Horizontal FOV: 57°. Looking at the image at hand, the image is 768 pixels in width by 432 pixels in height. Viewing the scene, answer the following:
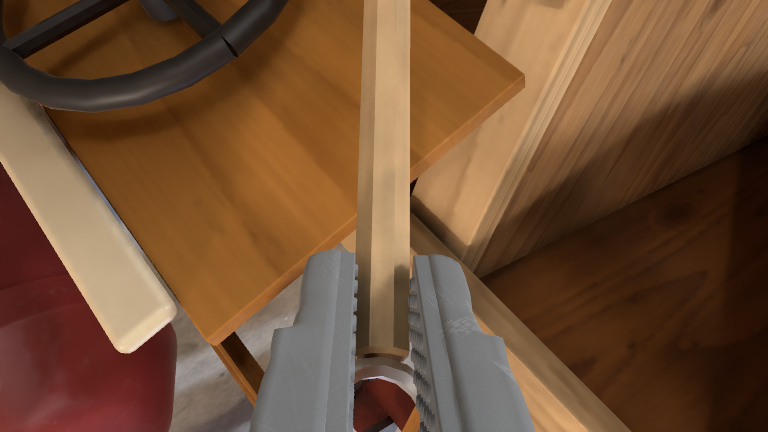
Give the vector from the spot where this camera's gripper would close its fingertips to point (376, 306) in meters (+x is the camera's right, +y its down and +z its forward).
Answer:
(-0.001, 0.004, -0.006)

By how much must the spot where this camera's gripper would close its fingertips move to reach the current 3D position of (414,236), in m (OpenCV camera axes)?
(0.031, 0.005, 0.561)

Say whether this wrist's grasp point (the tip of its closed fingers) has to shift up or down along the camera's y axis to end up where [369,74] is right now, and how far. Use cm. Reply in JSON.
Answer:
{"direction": "up", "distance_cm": 5.4}

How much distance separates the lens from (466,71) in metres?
0.524

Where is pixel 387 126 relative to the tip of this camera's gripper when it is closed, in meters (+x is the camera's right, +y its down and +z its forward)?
(0.001, -0.039, 0.013)

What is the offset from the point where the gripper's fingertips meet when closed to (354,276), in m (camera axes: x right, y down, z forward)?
(-0.006, -0.003, -0.015)

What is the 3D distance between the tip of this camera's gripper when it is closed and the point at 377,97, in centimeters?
5.0

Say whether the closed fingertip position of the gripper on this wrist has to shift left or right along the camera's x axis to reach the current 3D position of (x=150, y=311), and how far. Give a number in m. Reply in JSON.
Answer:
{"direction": "left", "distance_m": 0.156}

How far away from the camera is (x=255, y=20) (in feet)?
1.656

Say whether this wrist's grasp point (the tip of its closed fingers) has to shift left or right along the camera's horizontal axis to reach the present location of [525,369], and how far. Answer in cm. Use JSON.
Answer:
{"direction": "right", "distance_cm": 12.7}

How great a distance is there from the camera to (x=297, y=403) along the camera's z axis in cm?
10.6

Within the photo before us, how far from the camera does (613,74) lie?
0.662 m

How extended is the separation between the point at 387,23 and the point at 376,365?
3.62 inches

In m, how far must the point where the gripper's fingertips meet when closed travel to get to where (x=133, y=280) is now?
0.367

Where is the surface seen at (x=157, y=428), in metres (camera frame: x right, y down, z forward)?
(-0.256, 0.240, 0.807)

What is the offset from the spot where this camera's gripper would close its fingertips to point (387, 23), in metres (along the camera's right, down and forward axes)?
(0.001, -0.068, 0.026)

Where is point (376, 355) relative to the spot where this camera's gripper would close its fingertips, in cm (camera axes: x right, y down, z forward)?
(-0.1, 1.5, -0.7)

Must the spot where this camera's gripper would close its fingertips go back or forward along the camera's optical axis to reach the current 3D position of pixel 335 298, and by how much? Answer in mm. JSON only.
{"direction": "back", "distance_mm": 27}
